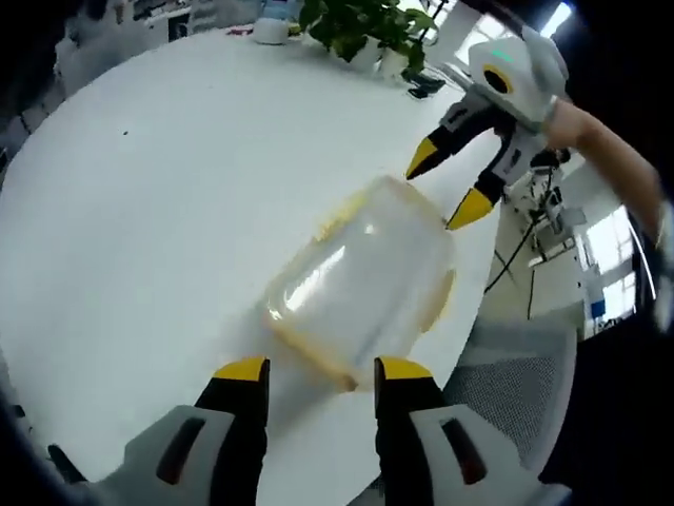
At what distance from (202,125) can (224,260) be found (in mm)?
218

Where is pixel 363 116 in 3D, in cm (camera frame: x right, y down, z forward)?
(5.9, -26.4, 36.3)

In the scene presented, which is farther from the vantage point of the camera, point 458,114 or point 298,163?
point 298,163

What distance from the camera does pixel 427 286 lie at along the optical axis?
0.27 m

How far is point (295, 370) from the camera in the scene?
0.18 meters

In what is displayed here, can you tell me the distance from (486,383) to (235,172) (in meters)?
0.42

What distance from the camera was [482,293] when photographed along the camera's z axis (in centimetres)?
30.4

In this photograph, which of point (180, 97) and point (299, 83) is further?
point (299, 83)

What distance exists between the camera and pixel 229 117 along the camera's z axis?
0.870 ft

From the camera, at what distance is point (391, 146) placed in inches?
13.79

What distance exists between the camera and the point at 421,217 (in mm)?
306

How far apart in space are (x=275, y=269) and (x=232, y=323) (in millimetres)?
67

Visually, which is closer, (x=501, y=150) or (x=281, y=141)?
(x=501, y=150)

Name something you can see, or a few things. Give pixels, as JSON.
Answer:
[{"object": "mesh chair", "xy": [517, 370]}, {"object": "white table", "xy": [137, 211]}, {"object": "potted plant", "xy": [362, 26]}, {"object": "food container", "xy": [362, 284]}]

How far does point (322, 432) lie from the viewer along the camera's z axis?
166 mm

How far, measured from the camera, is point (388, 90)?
1.520 feet

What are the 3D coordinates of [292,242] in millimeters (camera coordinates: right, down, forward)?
(-41, -13, 227)

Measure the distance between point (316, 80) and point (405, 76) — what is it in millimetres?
352
